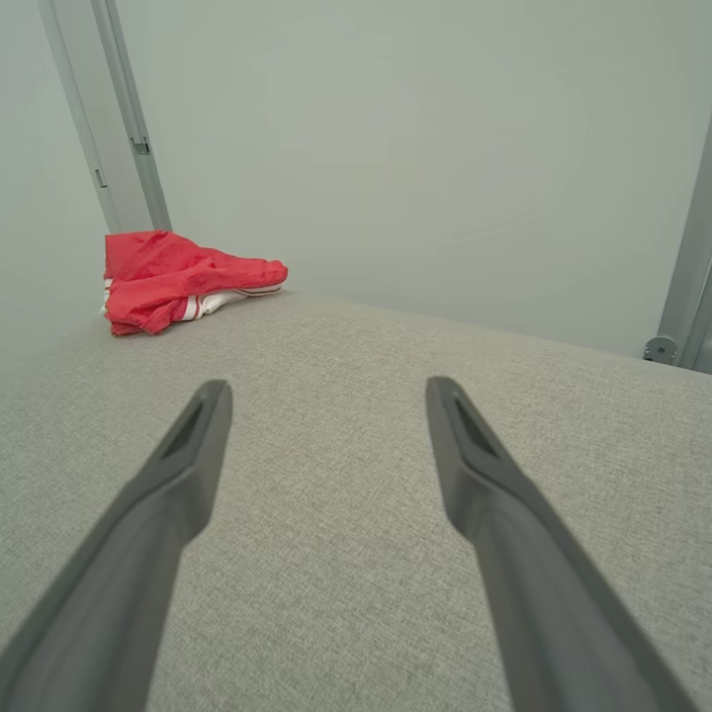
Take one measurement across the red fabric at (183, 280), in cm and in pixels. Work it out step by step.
True size ≈ 19.9 cm
Endpoints: (111, 284), (286, 275)
Apparent size = √((286 - 111)² + (284 - 275)²) = 175 px
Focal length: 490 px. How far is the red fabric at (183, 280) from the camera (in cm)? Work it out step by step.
Distance = focal length · true size / apparent size = 490 · 19.9 / 175 = 55.7 cm
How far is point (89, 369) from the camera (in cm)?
45.6
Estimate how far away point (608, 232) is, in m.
0.617
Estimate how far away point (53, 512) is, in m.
0.303
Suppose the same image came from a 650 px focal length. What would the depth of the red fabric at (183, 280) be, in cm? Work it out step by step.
Distance = focal length · true size / apparent size = 650 · 19.9 / 175 = 73.9 cm
